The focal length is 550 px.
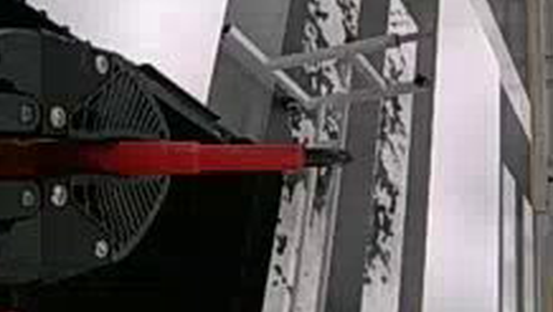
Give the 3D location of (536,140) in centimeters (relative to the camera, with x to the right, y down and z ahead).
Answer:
(307.0, -17.9, 619.5)

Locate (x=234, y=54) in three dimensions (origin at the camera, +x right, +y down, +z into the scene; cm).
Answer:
(-12.7, -32.0, 176.3)

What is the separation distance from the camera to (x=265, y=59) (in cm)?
180.7

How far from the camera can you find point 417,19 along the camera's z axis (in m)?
3.265

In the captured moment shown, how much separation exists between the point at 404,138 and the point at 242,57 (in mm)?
1467

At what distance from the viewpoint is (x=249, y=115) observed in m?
1.817

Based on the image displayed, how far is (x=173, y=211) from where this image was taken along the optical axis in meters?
0.434

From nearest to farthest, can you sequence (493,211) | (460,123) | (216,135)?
(216,135), (460,123), (493,211)

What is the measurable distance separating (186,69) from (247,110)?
1258 millimetres

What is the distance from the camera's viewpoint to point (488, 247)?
1450 mm

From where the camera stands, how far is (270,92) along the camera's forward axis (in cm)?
191.6

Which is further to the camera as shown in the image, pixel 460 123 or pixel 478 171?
pixel 478 171

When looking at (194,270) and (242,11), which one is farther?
(242,11)

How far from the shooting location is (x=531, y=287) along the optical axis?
551.7 cm

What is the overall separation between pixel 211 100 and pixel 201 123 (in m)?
1.340

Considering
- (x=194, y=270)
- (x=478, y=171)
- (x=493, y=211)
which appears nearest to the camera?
(x=194, y=270)

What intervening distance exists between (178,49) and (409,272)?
2.569 metres

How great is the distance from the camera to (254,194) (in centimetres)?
40.3

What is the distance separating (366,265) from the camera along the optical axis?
246.7 cm

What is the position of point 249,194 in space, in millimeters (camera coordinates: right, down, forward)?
(-18, 28, 405)

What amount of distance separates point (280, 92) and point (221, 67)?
34.4 cm

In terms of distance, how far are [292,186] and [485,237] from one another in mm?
794
